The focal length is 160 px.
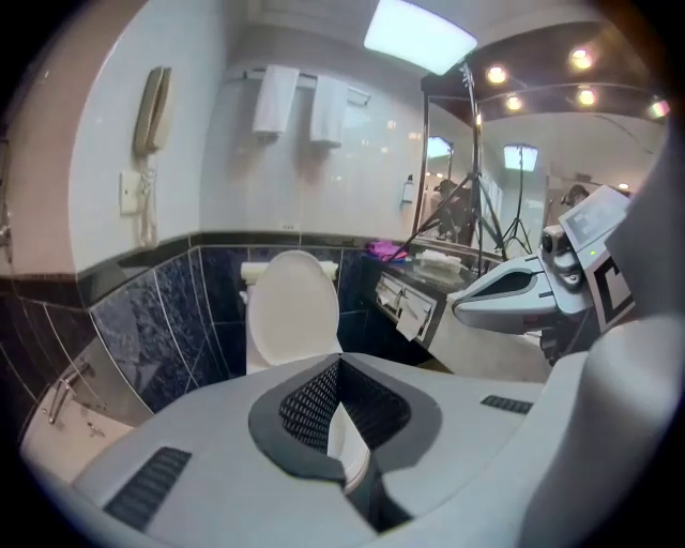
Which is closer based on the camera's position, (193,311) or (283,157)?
(193,311)

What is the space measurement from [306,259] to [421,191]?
853 millimetres

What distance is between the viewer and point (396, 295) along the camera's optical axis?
2.152ft

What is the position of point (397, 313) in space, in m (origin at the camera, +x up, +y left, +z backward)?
(-0.169, -0.246, -0.649)

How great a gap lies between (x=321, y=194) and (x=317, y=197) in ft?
0.09

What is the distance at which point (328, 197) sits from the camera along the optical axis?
0.73m

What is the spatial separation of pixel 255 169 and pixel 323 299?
2.049ft

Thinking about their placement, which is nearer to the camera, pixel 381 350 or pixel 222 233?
pixel 222 233

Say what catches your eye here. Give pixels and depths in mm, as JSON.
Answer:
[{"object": "lid", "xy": [292, 310], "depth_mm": 606}]

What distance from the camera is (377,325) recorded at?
1.14 meters

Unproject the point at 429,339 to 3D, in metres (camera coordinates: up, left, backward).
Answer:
(-0.235, -0.318, -0.502)

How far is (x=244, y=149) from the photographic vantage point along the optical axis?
527 millimetres

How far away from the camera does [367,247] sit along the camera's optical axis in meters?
0.90

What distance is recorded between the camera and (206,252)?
0.61 metres

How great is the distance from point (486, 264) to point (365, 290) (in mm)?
705

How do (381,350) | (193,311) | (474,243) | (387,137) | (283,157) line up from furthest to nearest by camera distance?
(381,350)
(474,243)
(387,137)
(283,157)
(193,311)

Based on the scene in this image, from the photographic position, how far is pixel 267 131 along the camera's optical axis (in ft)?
1.52

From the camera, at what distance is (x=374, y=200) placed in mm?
817
